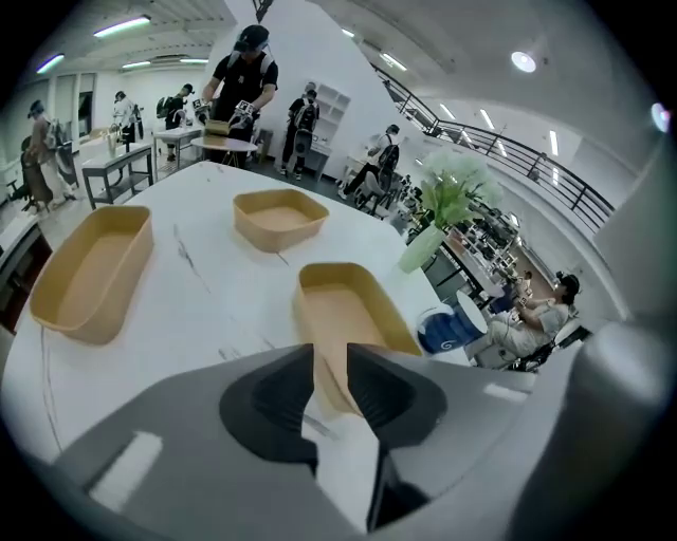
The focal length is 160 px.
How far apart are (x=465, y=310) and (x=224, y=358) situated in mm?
285

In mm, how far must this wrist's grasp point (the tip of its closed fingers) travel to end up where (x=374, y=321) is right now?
116

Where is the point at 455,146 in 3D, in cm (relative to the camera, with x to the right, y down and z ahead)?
(337.1, -340.8, 318.2)

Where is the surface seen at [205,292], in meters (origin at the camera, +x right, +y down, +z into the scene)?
(-0.142, 0.027, 0.148)

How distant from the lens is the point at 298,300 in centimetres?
18.1

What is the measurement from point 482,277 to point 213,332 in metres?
1.661

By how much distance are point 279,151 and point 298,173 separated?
705mm

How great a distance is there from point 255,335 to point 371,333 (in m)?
0.141

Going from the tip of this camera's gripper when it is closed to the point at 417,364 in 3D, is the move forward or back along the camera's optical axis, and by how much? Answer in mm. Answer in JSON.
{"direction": "back", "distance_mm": 46}

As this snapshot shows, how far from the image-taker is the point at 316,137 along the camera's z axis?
2.922 m

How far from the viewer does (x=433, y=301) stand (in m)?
0.341

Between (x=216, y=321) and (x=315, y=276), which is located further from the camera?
(x=315, y=276)

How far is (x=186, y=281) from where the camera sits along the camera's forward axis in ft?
0.469

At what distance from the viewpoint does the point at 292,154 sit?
2.643m

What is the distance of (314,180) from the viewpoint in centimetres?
326.5

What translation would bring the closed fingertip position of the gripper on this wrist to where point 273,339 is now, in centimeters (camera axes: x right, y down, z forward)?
(-7.1, 2.1, 4.0)

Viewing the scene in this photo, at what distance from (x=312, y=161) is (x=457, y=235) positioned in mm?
4076

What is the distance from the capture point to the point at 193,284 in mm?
145

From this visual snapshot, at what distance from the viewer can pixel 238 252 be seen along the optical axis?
205mm

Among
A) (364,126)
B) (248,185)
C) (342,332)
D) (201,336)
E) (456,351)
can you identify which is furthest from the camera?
(364,126)

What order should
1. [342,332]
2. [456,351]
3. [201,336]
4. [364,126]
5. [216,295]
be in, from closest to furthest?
[201,336] < [216,295] < [342,332] < [456,351] < [364,126]

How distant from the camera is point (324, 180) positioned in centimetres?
358.0

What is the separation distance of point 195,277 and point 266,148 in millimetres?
3712

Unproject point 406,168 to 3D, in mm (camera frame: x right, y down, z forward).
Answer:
(2109, -2920, 4019)

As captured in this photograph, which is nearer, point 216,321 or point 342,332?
point 216,321

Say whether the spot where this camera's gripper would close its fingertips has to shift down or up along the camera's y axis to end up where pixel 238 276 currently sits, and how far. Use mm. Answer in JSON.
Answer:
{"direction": "up", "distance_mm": 43}

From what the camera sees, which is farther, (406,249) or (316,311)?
(406,249)
